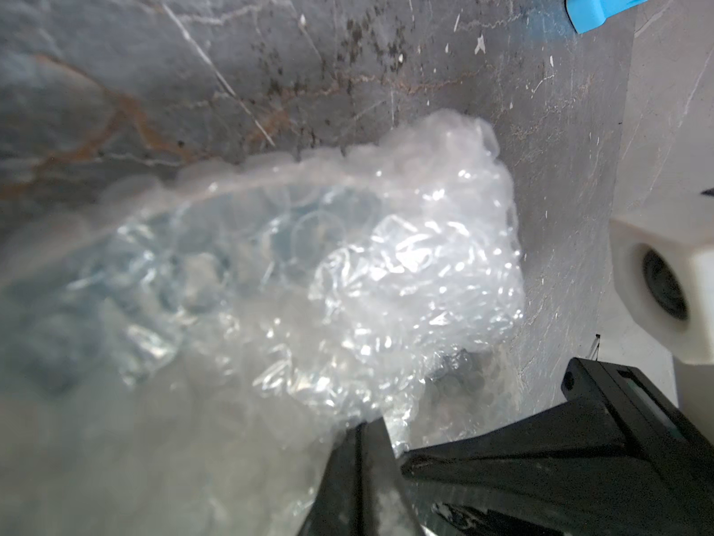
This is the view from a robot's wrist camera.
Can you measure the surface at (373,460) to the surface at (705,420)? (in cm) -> 10.0
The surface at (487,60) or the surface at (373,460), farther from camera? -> surface at (487,60)
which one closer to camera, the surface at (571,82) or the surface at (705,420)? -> surface at (705,420)
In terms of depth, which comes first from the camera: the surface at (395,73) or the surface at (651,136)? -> surface at (395,73)
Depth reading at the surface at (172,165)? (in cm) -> 6.2
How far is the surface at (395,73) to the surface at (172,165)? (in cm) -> 7.6
